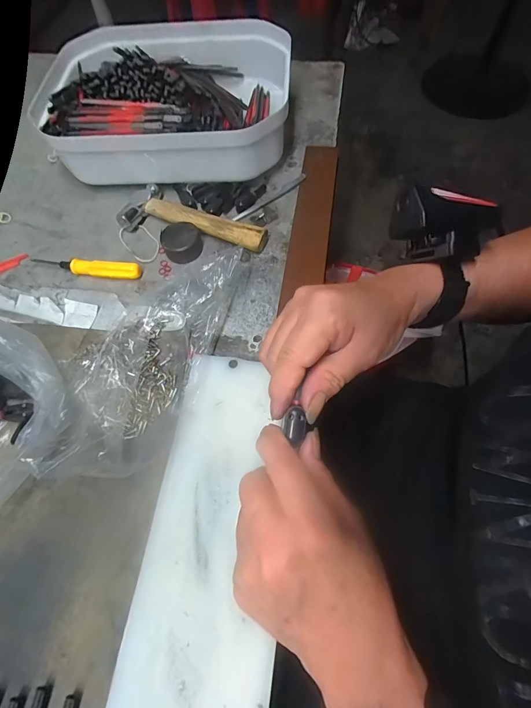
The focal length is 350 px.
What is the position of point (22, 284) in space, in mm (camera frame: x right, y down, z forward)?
(-248, -70, 362)

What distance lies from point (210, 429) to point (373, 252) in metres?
1.136

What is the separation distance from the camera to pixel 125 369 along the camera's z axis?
0.297m

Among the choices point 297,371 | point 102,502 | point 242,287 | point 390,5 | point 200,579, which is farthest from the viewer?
point 390,5

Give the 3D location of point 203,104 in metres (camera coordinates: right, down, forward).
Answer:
(-0.073, -0.296, 0.421)

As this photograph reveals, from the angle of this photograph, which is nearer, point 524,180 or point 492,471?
point 492,471

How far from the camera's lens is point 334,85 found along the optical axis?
19.16 inches

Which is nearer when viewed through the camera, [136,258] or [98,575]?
[98,575]

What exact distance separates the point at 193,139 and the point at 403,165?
132.5cm

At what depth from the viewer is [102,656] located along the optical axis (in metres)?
0.224

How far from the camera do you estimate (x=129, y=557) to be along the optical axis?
24.4 cm

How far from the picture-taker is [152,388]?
294mm

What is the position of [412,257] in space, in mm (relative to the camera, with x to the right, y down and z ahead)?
(104, -69, 252)

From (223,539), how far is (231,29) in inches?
21.99

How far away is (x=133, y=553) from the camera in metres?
0.245

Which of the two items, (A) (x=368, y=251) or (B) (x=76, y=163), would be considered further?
(A) (x=368, y=251)

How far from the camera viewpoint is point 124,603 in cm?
23.4

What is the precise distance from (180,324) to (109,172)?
203 mm

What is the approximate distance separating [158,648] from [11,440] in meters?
0.188

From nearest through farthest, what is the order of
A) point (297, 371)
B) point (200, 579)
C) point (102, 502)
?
point (297, 371), point (200, 579), point (102, 502)

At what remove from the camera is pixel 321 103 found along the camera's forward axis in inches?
18.62

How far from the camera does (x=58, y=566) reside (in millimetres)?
249
